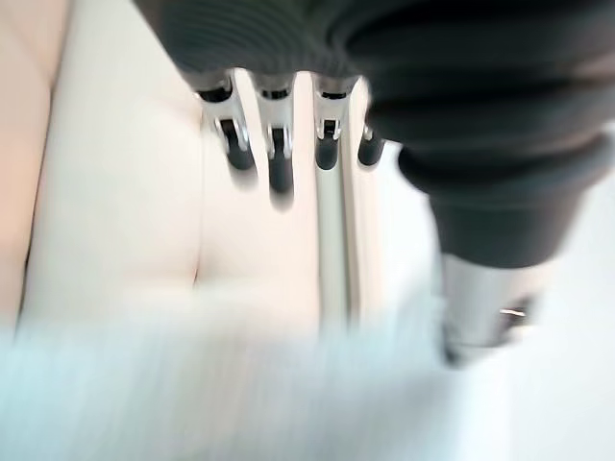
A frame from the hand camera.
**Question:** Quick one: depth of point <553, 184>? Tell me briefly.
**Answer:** Roughly 53 millimetres from the viewpoint.

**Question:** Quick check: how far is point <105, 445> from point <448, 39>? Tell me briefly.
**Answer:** Approximately 184 millimetres.

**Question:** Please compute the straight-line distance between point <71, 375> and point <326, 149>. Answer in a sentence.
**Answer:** It's about 174 millimetres.

